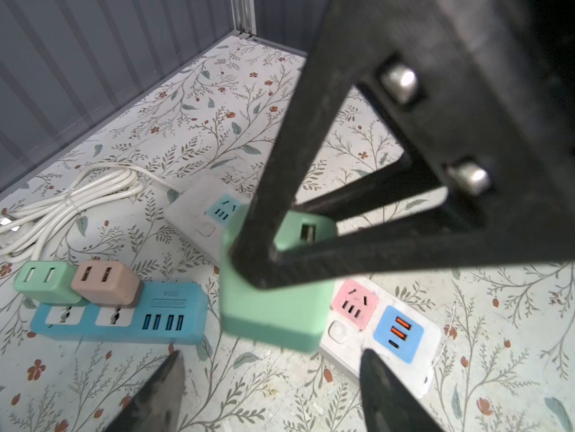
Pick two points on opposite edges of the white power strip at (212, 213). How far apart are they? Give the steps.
True span ≈ 7.6 cm
Edge pixels: (189, 240), (233, 190)
Span in pixels = √((233 - 189)² + (240 - 190)²) = 67 px
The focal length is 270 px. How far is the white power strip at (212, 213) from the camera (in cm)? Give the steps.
Distance from the camera = focal length · true span / span in pixels = 270 · 7.6 / 67 = 30.6 cm
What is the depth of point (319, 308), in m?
0.09
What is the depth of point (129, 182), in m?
0.35
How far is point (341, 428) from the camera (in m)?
0.22
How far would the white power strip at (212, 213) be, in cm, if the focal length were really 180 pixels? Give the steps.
Distance from the camera = focal length · true span / span in pixels = 180 · 7.6 / 67 = 20.4 cm
